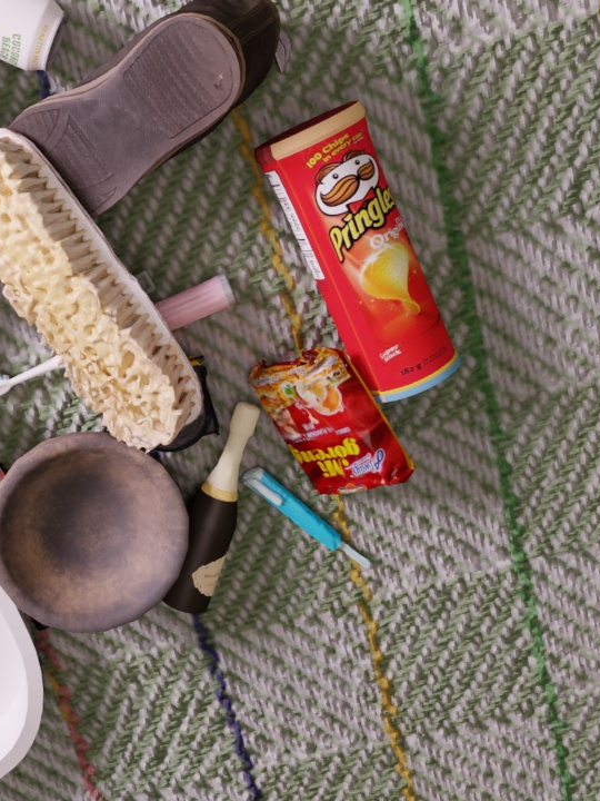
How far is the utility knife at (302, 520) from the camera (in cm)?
87.6
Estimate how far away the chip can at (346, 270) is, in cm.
77.9
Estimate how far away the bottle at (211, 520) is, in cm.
85.5
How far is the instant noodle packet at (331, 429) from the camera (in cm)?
81.5
